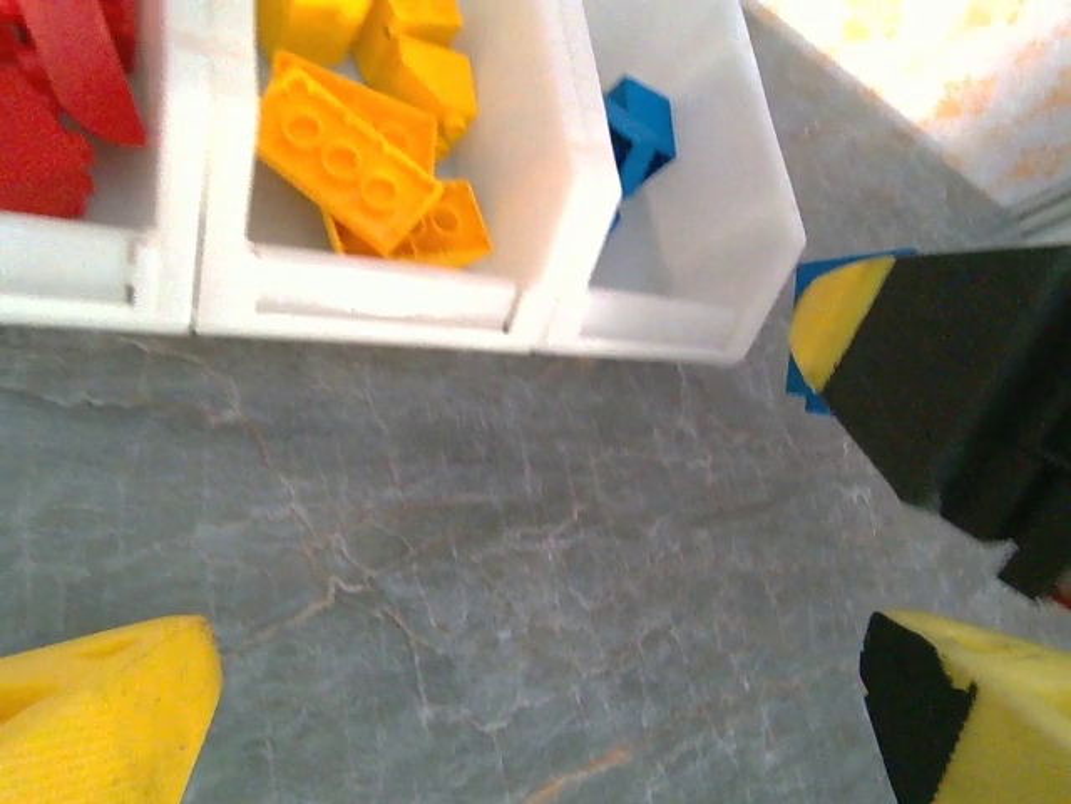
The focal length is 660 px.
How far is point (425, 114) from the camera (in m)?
0.261
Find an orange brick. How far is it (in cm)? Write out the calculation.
Position in the image: (313, 143)
Endpoints: (309, 196), (368, 123)
Size in pixels = sqrt((368 - 309)^2 + (196 - 123)^2) = 94 px
True size ≈ 3.3 cm
Distance from the camera = focal length * true size / size in pixels = 660 * 3.3 / 94 = 23.2 cm
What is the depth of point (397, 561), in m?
0.233
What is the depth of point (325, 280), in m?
0.202
